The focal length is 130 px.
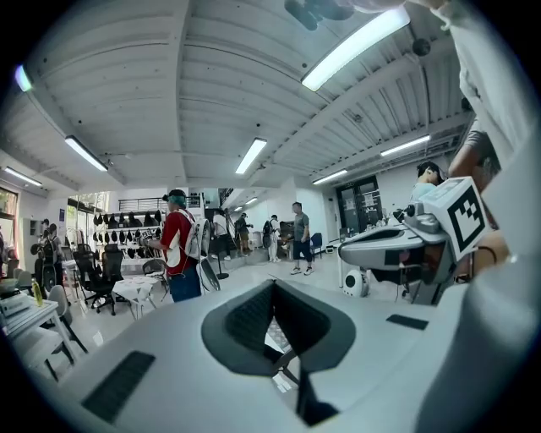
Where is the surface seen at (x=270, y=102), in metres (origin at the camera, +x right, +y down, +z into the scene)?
(0.028, -1.567, 1.406)

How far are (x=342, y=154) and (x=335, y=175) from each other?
599mm

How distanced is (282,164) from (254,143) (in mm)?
1716

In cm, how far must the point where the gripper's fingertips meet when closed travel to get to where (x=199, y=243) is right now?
129.9

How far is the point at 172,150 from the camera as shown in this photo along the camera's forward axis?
198.3cm

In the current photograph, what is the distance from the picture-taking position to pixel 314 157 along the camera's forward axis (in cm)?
304.1

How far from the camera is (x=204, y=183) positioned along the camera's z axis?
3.527 m

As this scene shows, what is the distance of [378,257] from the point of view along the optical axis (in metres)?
0.118

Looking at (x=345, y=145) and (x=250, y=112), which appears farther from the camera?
(x=345, y=145)

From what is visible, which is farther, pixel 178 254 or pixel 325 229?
pixel 325 229

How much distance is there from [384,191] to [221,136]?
508.4 centimetres

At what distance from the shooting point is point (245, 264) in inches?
151.18

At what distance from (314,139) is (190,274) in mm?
3018

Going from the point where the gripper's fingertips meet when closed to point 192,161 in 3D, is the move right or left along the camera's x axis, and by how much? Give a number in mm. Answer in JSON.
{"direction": "left", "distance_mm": 1797}

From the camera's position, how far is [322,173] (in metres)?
3.846

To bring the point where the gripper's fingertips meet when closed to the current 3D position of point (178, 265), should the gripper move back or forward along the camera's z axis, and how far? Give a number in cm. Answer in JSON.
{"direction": "forward", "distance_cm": 91.6}

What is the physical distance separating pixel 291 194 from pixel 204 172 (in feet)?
9.055

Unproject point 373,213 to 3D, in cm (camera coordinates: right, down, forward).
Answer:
(254.4, -7.1, 259.7)

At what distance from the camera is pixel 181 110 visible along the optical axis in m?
1.234

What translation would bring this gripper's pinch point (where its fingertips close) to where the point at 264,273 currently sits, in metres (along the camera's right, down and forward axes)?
(-0.129, 1.406, 2.968)

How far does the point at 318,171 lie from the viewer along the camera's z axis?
3.929 m

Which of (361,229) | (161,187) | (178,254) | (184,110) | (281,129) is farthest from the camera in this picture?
(361,229)

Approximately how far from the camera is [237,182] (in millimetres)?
3976

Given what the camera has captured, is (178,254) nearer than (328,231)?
Yes

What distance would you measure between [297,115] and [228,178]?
2821 millimetres

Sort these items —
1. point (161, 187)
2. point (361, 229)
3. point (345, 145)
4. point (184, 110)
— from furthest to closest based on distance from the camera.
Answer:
point (361, 229)
point (161, 187)
point (345, 145)
point (184, 110)

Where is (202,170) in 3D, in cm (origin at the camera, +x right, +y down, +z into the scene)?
(-177.7, -123.5, 307.4)
